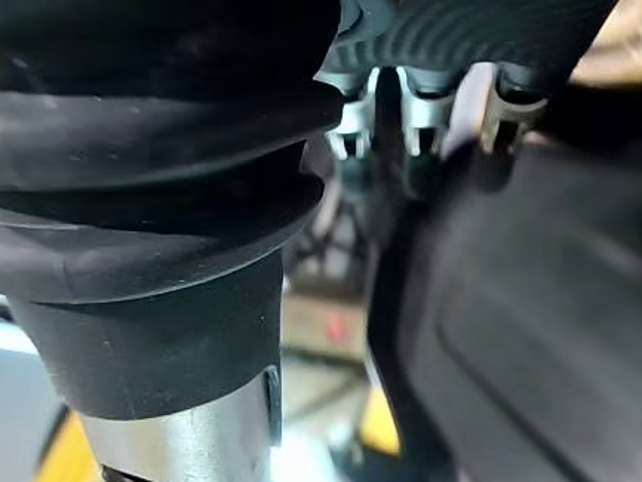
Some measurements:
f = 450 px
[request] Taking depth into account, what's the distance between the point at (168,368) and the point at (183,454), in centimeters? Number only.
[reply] 2.0
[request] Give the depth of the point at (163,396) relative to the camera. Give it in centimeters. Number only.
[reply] 7.9
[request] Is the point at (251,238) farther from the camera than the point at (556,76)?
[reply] no
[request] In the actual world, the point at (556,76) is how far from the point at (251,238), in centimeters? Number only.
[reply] 8.0
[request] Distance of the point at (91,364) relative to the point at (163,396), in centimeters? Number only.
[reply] 1.3
